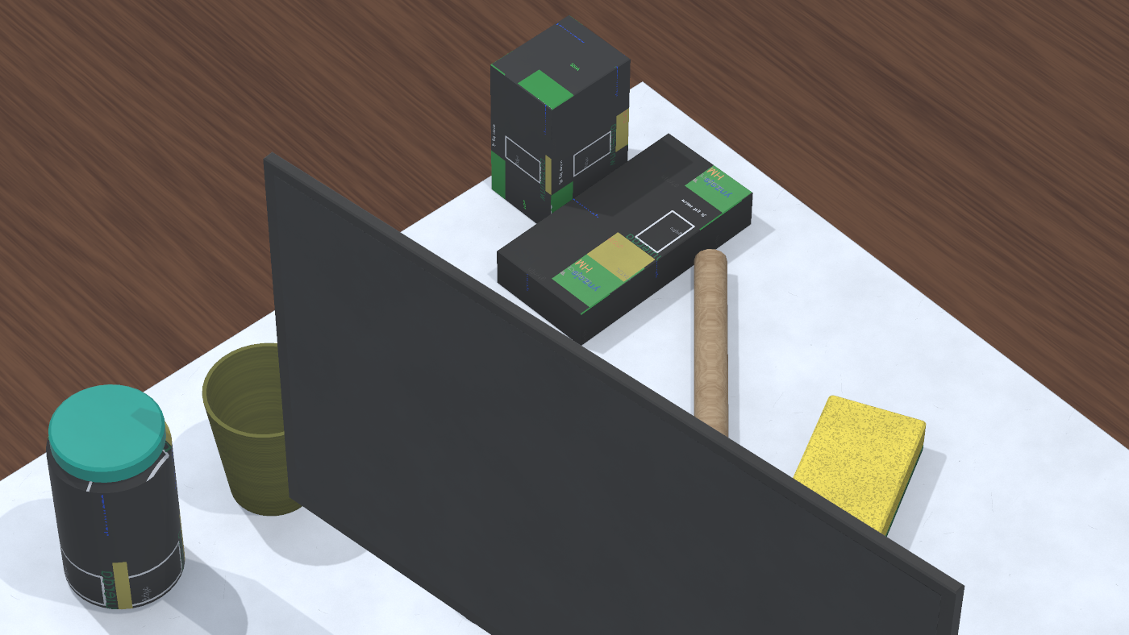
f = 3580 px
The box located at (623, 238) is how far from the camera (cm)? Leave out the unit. 268
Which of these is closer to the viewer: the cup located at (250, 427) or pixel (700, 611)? pixel (700, 611)
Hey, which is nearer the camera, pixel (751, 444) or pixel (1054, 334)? pixel (751, 444)
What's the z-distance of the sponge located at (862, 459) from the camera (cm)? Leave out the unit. 254
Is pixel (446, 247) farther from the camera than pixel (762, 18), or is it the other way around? pixel (762, 18)
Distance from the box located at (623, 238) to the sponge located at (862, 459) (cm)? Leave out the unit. 27
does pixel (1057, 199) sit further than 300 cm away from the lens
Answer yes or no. Yes
